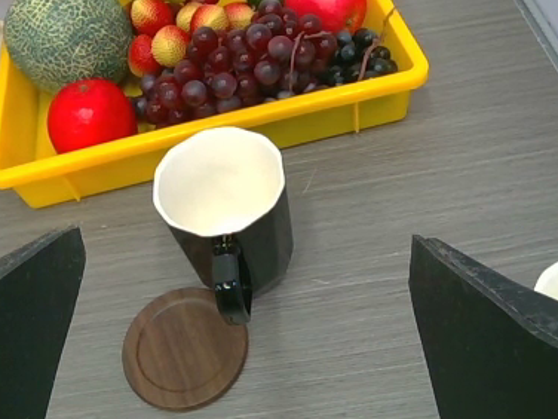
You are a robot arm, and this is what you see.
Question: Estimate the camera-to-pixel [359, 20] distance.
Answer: Pixel [359, 20] lies at roughly 550 millimeters from the camera.

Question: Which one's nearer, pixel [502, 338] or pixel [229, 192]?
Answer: In this photo, of pixel [502, 338] and pixel [229, 192], the one closer to the camera is pixel [502, 338].

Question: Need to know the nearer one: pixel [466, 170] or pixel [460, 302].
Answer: Weighing pixel [466, 170] against pixel [460, 302] for camera distance, the nearer is pixel [460, 302].

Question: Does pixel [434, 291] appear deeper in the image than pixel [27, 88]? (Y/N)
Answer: N.

